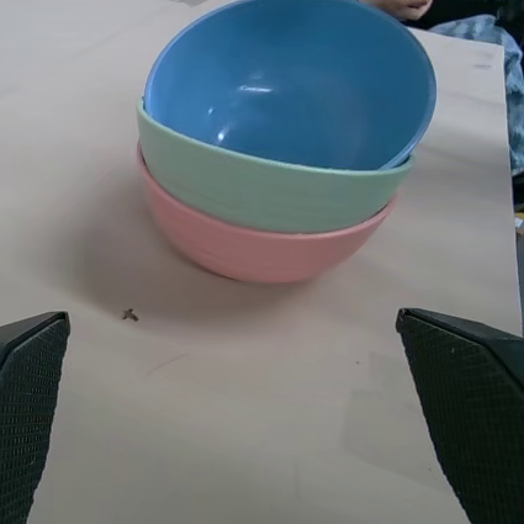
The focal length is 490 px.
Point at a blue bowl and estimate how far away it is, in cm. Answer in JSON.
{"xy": [295, 79], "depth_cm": 27.3}
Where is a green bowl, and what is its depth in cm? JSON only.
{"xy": [252, 184], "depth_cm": 18.3}
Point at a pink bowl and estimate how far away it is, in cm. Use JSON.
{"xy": [252, 248], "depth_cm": 20.3}
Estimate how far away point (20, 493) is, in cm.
7.3
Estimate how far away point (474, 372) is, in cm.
7.6
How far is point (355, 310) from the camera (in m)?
0.25
